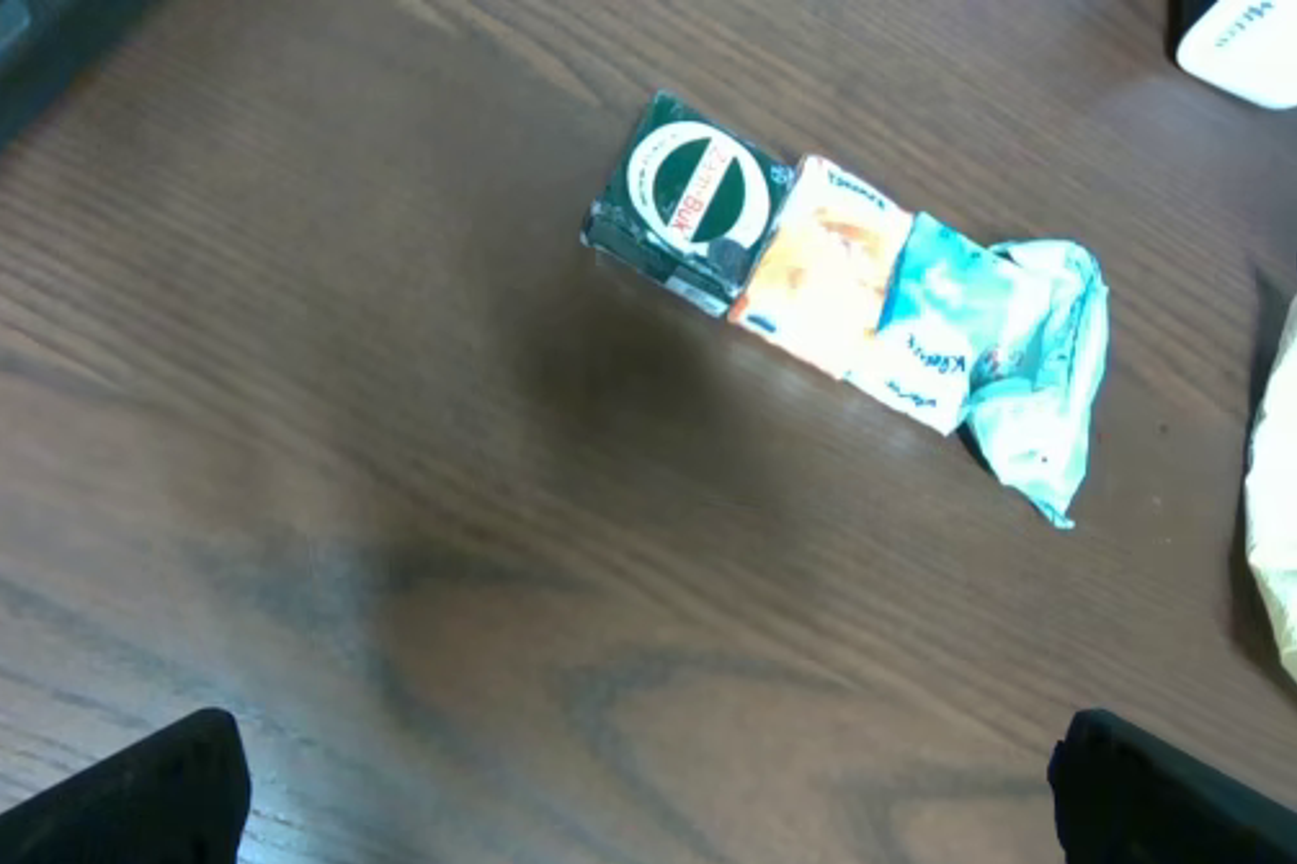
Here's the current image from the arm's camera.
Input: Someone behind the camera has a finger on the green pack. Should I tell them to slide it left or right to reach the teal tissue packet @ (983, 359)?
Output: Right
Input: Would turning the camera to the left make the teal tissue packet @ (983, 359) drift toward the edge of the frame?
Output: Yes
